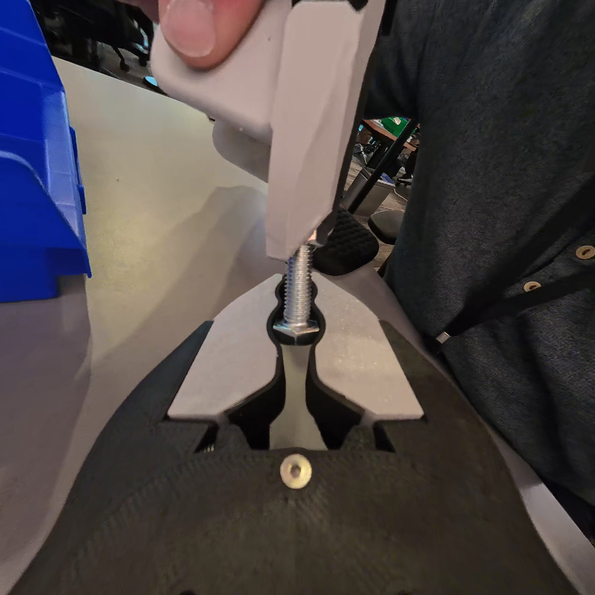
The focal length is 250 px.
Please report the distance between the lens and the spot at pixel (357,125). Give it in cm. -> 7.3
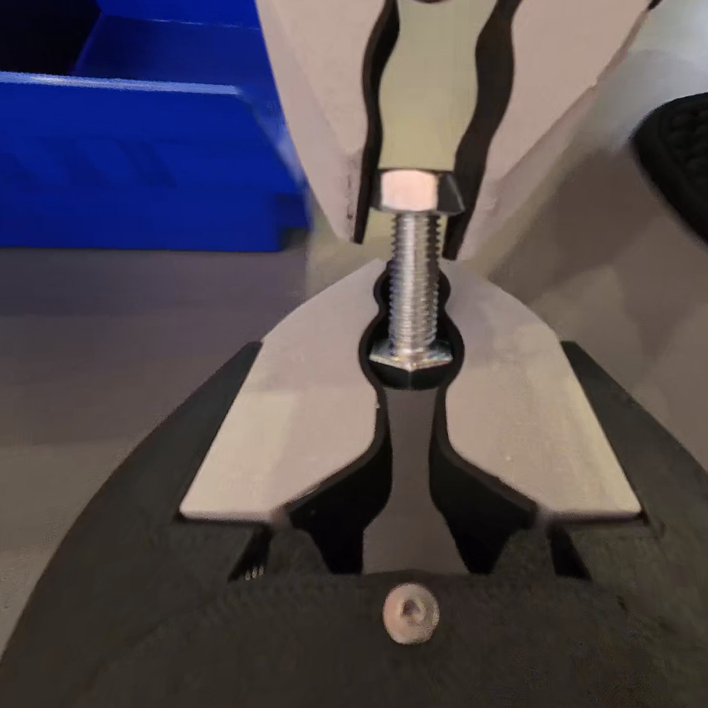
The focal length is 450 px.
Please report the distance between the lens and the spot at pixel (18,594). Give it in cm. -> 18.0
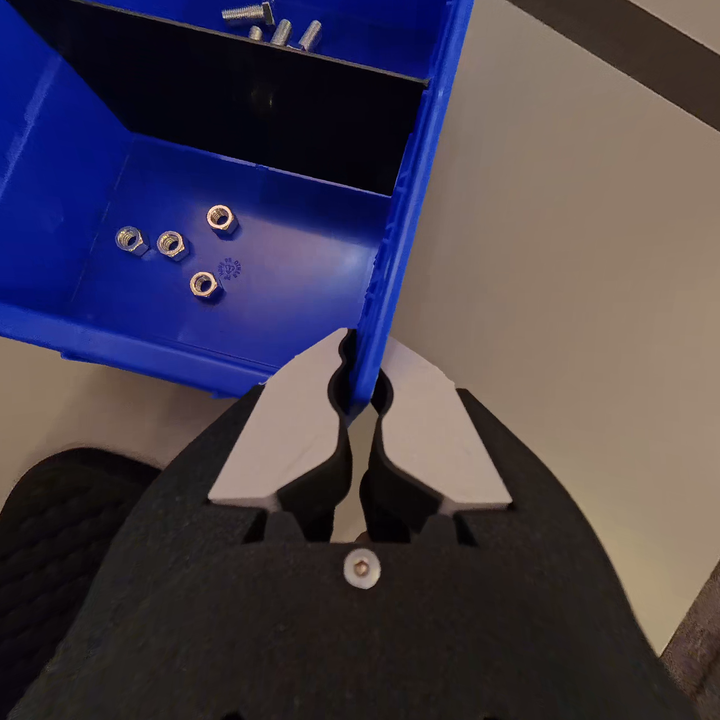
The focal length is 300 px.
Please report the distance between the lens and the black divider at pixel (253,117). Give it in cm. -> 16.5
